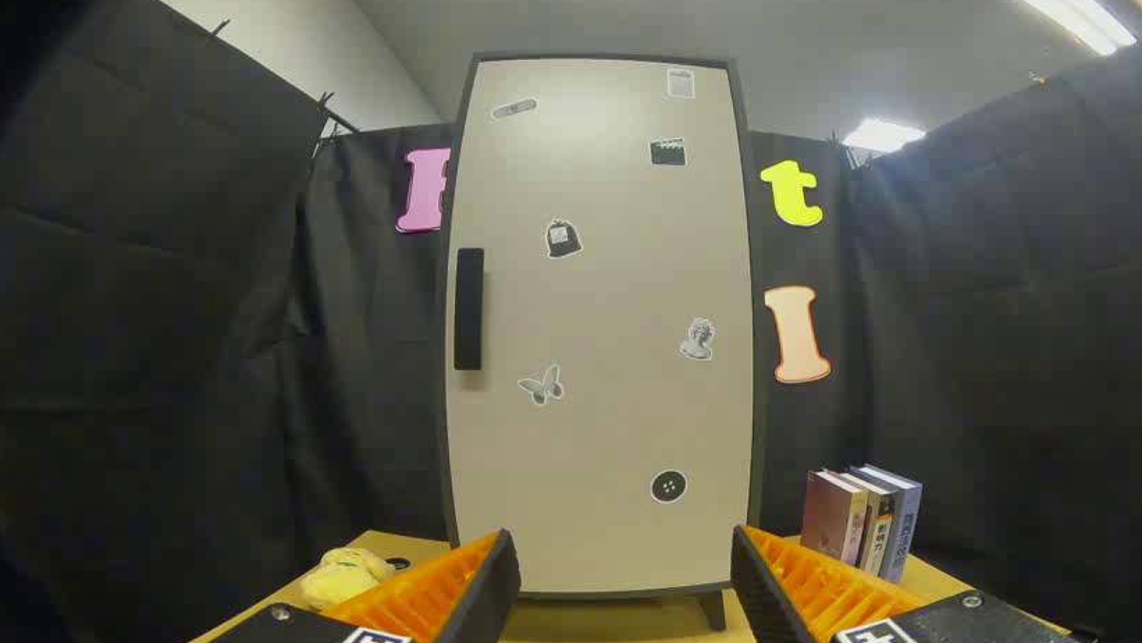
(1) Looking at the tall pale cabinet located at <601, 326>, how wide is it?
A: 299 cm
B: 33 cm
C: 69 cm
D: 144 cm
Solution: B: 33 cm
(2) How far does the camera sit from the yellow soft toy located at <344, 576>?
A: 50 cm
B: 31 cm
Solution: A: 50 cm
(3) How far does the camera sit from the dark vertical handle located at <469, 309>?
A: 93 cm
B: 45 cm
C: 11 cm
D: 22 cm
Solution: B: 45 cm
